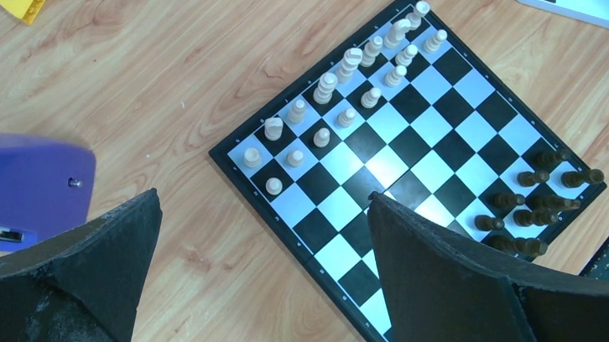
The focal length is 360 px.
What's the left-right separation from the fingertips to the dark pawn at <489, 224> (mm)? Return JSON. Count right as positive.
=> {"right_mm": 209}
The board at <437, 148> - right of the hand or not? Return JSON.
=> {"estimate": true}
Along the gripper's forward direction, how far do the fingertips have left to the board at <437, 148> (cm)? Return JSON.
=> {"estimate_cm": 15}
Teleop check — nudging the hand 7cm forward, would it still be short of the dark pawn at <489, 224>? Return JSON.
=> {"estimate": true}
